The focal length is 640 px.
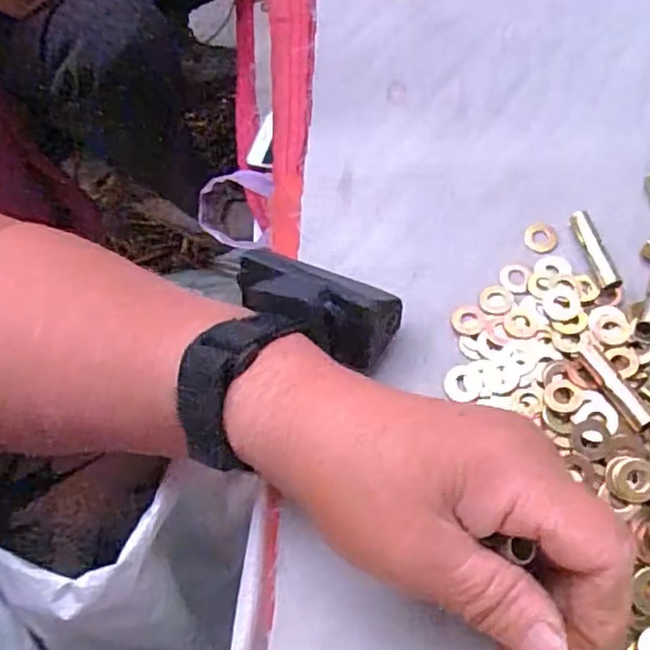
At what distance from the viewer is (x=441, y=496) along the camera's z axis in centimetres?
18.7

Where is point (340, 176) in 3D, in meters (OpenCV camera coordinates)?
(0.012, -0.076, 0.333)

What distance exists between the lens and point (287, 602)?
254mm

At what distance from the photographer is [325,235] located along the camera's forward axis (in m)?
0.318

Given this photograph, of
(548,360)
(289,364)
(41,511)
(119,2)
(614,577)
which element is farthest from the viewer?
(119,2)

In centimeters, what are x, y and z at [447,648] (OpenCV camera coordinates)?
(4.7, 11.9, 23.1)

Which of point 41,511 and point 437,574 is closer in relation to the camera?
point 437,574

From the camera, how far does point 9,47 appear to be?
28.23 inches

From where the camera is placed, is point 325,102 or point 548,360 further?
point 325,102

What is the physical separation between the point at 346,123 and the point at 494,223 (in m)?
0.099

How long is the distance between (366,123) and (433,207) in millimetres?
65

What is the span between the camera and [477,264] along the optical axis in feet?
1.000

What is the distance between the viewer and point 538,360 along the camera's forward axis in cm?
27.5

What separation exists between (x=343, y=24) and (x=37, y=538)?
316mm

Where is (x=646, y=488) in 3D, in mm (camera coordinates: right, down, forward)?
(128, 64, 235)

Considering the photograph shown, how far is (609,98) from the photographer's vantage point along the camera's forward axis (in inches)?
13.47

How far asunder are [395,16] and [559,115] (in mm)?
111

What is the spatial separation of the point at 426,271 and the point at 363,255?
0.031m

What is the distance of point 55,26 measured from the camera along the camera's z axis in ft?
2.228

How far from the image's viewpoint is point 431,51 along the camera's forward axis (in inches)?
14.05

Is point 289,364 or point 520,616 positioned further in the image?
point 289,364

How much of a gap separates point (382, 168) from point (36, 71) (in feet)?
1.776

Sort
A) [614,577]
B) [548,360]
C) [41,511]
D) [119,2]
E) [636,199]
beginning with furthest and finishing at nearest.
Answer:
[119,2] > [41,511] > [636,199] > [548,360] > [614,577]
